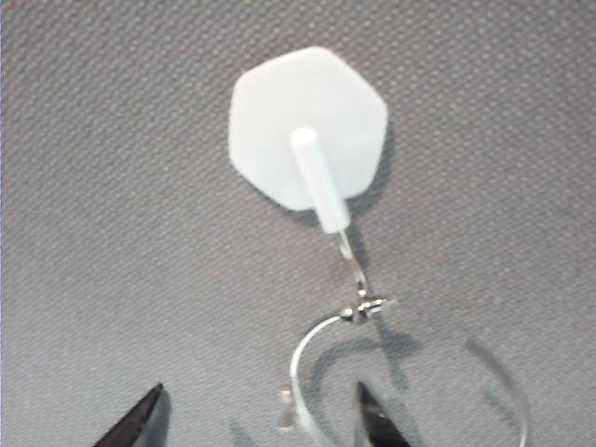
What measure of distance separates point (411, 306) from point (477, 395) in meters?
0.032

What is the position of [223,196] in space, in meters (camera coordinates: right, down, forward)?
(-0.017, -0.006, 0.090)

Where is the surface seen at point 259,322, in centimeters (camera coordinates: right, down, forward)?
(-1.1, 2.5, 10.5)

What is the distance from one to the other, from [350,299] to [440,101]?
0.155ft

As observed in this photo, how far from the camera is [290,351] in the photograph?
10.8 cm

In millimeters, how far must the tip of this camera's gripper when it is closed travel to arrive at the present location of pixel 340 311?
24

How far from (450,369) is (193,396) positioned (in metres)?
0.069

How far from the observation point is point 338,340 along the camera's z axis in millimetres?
104

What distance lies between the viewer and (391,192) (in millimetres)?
86

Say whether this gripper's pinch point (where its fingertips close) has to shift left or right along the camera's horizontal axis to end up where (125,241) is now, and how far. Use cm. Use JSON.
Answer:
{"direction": "left", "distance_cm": 3.2}

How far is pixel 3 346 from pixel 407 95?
12.5cm

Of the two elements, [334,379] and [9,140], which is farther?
[334,379]

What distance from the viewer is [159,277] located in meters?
0.102

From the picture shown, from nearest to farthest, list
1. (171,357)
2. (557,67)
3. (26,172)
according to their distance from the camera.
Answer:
(557,67)
(26,172)
(171,357)

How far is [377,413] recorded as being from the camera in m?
0.085

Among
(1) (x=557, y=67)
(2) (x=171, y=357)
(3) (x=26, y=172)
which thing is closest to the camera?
(1) (x=557, y=67)

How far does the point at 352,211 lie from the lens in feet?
0.292

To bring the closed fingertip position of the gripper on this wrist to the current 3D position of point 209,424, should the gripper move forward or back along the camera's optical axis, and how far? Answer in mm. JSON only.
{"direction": "forward", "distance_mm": 27}

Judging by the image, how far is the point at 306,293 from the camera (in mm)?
99

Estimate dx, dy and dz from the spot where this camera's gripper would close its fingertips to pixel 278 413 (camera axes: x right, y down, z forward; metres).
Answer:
(0.002, 0.016, 0.023)

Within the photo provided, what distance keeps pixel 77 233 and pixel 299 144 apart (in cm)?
5.7

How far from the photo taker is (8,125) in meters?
0.088

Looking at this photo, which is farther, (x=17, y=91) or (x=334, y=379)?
(x=334, y=379)

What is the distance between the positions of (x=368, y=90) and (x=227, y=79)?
0.086 feet

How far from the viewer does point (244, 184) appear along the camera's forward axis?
0.290 ft

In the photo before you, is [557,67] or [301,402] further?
[301,402]

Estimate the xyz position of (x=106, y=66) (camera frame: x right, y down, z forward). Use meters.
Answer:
(-0.037, -0.029, 0.081)
